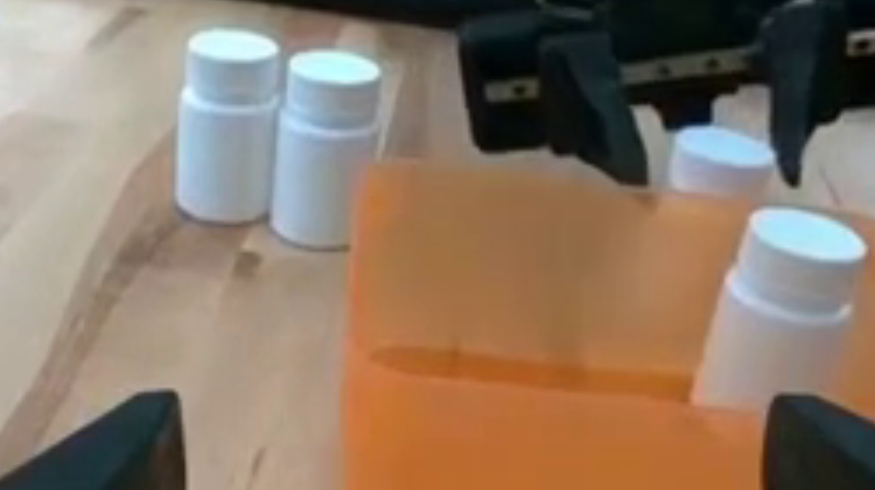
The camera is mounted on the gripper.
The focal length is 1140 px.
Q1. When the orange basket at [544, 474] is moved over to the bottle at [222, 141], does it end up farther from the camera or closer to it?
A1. farther

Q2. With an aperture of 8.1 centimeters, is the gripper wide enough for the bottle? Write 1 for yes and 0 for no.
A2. 1

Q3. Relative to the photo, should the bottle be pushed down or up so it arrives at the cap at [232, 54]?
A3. up

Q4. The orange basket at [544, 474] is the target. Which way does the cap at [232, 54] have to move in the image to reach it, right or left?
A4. right

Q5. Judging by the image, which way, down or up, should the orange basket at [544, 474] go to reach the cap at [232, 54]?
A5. up

